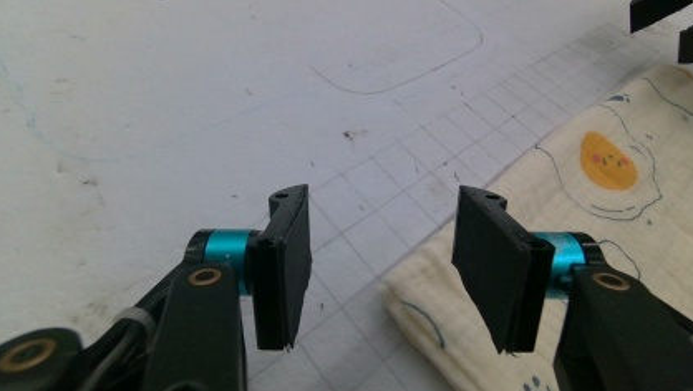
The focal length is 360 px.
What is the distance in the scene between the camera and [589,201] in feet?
0.606

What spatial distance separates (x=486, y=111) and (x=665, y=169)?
11.0 cm

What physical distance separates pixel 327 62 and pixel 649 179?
0.198m

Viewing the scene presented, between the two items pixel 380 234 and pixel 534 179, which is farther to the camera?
pixel 534 179

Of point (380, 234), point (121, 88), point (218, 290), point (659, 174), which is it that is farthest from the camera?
point (659, 174)

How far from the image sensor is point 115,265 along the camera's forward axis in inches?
5.04

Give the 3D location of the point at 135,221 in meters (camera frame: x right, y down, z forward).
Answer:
(-0.082, 0.010, 0.138)

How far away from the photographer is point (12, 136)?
150 mm

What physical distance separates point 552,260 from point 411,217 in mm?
89

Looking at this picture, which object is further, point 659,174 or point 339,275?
point 659,174

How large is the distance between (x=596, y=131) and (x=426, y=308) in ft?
0.518

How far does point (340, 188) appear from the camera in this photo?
0.165 m

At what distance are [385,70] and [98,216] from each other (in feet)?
0.552

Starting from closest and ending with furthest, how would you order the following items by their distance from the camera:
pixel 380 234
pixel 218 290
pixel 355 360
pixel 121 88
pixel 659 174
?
pixel 218 290 < pixel 355 360 < pixel 380 234 < pixel 121 88 < pixel 659 174

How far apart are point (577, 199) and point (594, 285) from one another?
14.2 cm

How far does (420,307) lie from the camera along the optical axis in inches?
5.07

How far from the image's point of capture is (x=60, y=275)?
123mm

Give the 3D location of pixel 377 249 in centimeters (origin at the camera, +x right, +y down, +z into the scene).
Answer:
(1.3, 2.2, 15.0)

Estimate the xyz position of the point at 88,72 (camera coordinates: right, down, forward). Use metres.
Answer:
(-0.128, -0.061, 0.178)

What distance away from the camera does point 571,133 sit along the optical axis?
0.655 ft

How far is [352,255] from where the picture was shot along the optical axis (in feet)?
0.480

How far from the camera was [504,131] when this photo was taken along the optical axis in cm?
20.8
